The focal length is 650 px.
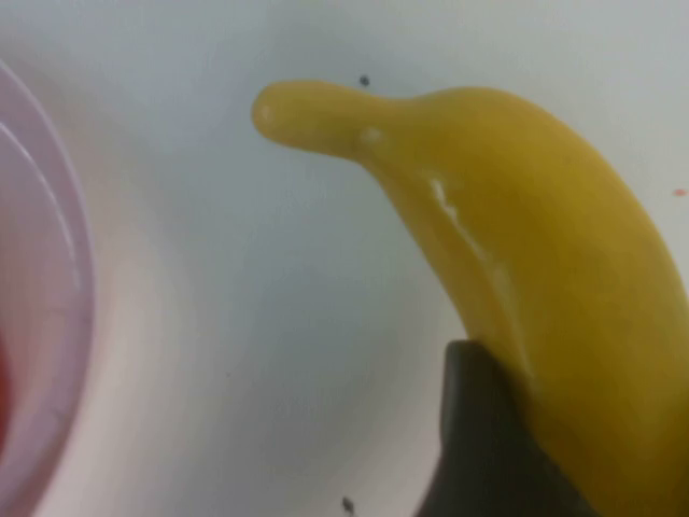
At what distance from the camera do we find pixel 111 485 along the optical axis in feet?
0.613

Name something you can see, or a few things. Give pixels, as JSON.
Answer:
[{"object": "yellow skin", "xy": [538, 279]}]

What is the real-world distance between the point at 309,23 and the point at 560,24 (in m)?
0.081

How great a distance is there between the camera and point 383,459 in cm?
18.7

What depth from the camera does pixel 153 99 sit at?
212 millimetres

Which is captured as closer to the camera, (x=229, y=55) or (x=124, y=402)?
(x=124, y=402)

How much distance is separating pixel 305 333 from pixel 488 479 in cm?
12.1

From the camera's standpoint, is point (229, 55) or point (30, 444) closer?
point (30, 444)

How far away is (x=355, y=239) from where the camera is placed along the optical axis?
20.0cm

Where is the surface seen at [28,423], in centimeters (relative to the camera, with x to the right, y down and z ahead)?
(-9.1, 4.4, 19.1)

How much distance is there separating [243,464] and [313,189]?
8.5cm

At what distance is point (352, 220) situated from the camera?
0.201 metres

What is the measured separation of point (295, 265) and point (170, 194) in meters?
0.046

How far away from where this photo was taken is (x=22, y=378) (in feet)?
0.635

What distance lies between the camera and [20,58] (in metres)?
0.216

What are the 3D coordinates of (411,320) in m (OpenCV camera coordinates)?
(0.021, 0.014, 0.194)

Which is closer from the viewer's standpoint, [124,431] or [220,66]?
[124,431]

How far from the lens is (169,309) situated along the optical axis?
19.7cm
